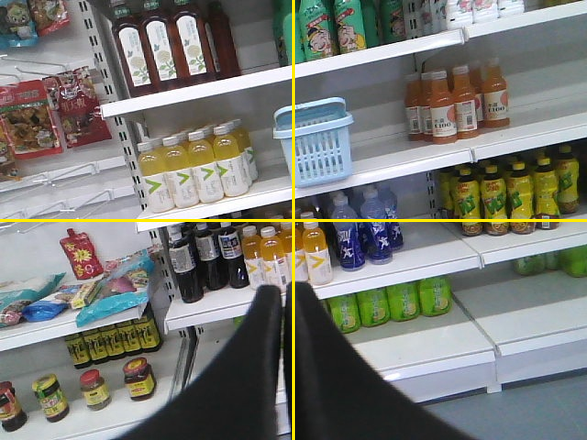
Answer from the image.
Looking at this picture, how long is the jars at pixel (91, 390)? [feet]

0.4

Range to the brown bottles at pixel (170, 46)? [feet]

3.6

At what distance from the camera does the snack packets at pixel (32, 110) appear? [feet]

4.4

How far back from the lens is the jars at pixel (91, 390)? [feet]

4.3

